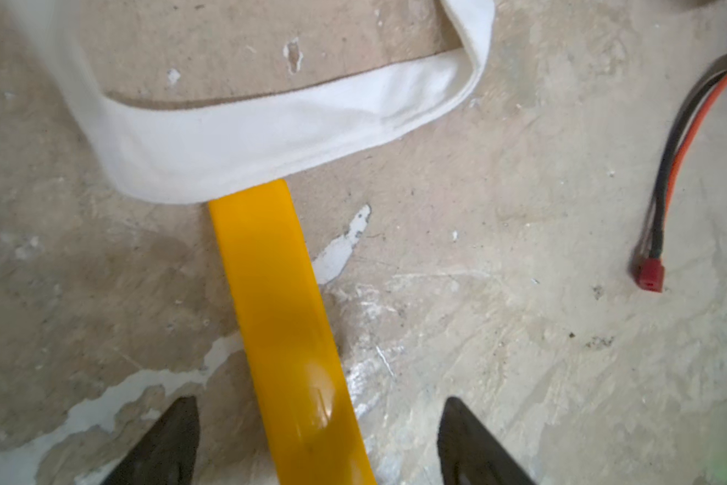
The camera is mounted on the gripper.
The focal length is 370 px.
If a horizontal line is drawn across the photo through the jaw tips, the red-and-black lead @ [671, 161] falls above it.
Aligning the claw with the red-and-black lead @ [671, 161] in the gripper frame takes 17.2 cm right and 2.7 cm up.
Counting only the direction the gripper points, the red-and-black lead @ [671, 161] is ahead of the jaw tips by 11.1 cm.
